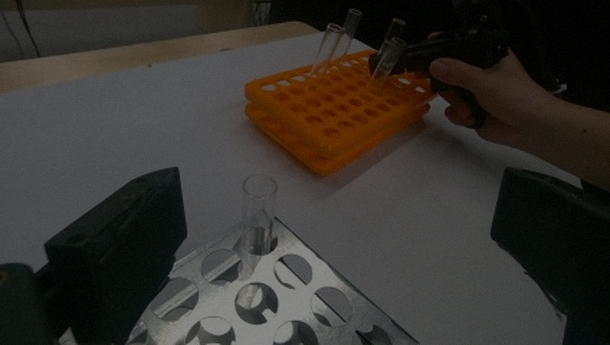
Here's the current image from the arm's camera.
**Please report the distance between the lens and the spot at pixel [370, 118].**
In this image, the depth of the spot at pixel [370, 118] is roughly 31.7 centimetres.

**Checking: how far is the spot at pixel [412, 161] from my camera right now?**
Seen from the camera, the spot at pixel [412, 161] lies at a depth of 36.4 centimetres.

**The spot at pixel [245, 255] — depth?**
In camera coordinates, the spot at pixel [245, 255] has a depth of 14.9 centimetres.

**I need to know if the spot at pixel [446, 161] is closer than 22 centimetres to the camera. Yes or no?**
no

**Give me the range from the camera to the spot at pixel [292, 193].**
The depth at the spot at pixel [292, 193] is 29.0 centimetres.

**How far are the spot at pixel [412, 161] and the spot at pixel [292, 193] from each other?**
distance from the spot at pixel [412, 161] to the spot at pixel [292, 193] is roughly 15.9 centimetres

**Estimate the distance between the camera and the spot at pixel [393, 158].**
From the lens, the spot at pixel [393, 158] is about 36.0 centimetres away.

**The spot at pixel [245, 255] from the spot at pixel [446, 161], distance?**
As the crow flies, the spot at pixel [245, 255] to the spot at pixel [446, 161] is 31.0 centimetres.

